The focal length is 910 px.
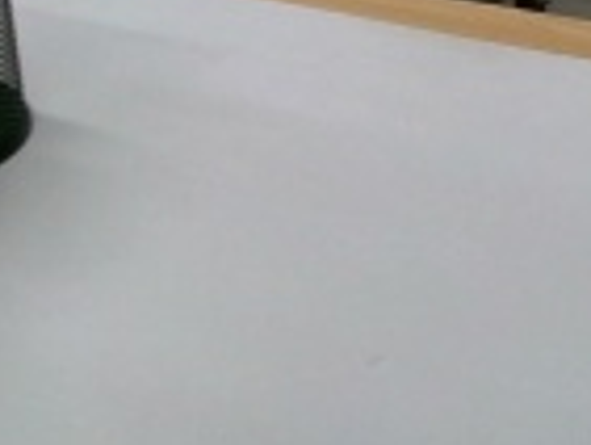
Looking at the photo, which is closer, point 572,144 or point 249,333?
point 249,333

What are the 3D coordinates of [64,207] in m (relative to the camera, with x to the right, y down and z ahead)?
(-0.079, -0.005, 0.309)

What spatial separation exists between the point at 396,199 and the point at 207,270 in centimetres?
7.4

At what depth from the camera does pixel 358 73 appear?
39.9 centimetres

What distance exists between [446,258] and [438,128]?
0.084 m

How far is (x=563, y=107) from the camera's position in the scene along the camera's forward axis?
37.6 centimetres

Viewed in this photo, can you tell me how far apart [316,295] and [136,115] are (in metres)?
0.130

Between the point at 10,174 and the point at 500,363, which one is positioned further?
the point at 10,174

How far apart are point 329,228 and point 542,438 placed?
99 mm

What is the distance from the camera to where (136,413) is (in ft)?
0.775

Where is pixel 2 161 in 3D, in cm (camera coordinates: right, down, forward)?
(-10.8, -2.3, 33.0)

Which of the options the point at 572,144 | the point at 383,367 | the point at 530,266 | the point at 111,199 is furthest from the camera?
the point at 572,144

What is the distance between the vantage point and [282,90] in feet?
1.262

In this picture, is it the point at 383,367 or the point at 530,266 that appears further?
the point at 530,266

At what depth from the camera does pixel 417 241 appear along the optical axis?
29.9cm

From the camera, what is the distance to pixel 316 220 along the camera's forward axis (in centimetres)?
30.8

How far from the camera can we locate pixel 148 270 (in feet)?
0.928

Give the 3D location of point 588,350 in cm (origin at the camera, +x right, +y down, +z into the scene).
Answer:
(8.0, 3.4, 26.1)

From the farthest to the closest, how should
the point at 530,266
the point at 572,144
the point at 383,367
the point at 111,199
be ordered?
the point at 572,144 > the point at 111,199 > the point at 530,266 > the point at 383,367

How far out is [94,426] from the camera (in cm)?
23.2

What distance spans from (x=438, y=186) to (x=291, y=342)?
0.095 meters

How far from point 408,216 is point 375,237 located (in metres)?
0.017

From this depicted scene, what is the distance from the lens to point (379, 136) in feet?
1.160
